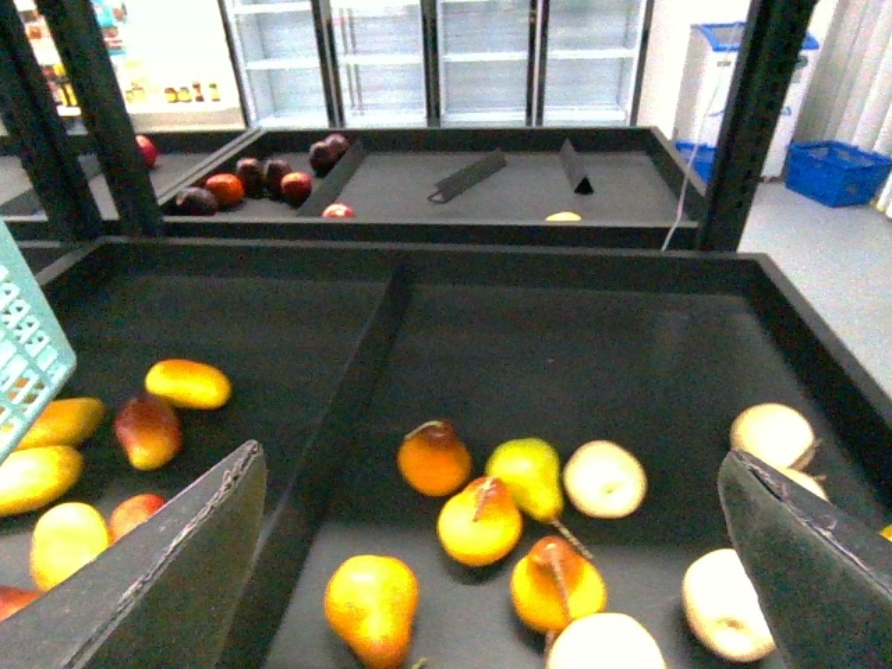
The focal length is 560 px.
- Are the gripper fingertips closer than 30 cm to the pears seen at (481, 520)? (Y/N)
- N
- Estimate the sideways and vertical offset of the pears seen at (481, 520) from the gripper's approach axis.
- 2.3 cm to the right, 32.6 cm down
